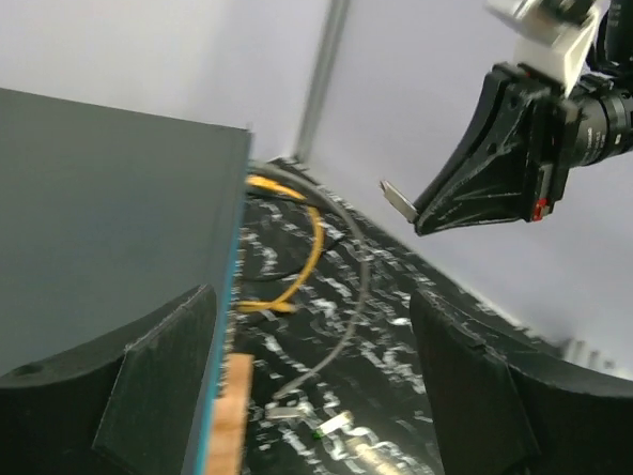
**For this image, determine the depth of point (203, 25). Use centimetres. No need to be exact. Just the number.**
63

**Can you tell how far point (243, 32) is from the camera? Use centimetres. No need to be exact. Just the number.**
70

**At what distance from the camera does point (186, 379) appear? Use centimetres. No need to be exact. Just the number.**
12

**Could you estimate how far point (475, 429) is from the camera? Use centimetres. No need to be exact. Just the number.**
9

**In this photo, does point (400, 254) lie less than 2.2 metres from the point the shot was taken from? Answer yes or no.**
yes

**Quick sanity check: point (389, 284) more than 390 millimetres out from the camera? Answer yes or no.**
yes

